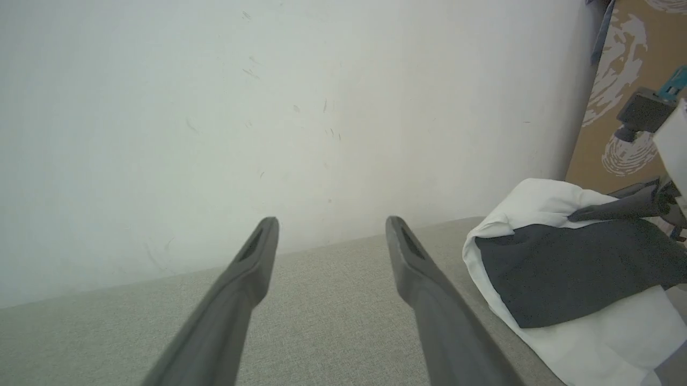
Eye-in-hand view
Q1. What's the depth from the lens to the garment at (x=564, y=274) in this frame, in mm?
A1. Approximately 268 millimeters.

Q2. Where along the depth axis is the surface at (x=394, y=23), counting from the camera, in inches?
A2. Approximately 22.2 inches.

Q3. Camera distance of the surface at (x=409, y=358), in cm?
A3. Approximately 26.2 centimeters.

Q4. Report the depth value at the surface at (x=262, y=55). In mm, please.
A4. Approximately 489 millimeters.

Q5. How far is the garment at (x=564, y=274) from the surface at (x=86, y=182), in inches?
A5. Approximately 27.6 inches.

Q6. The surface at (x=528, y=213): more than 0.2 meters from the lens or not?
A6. Yes.

